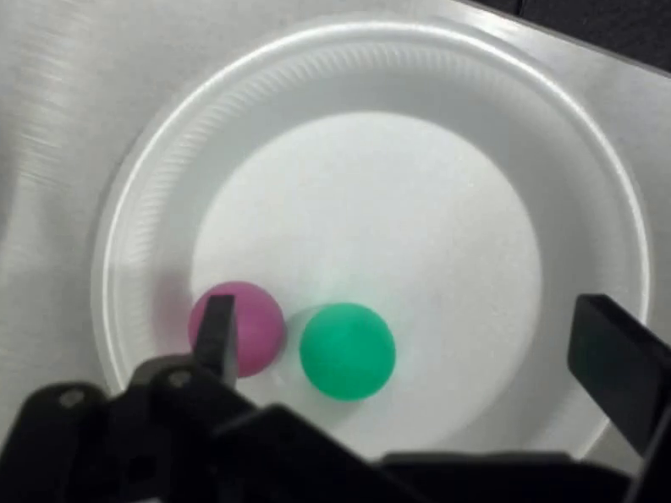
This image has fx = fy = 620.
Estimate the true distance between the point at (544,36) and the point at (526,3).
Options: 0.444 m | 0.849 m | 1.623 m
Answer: 0.849 m
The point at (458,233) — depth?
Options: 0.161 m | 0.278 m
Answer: 0.278 m
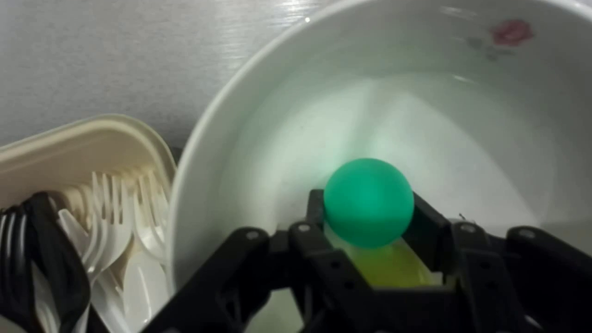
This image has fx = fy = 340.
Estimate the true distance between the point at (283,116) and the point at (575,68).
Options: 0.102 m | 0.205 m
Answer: 0.102 m
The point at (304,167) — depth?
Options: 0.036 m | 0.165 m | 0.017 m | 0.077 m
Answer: 0.165 m
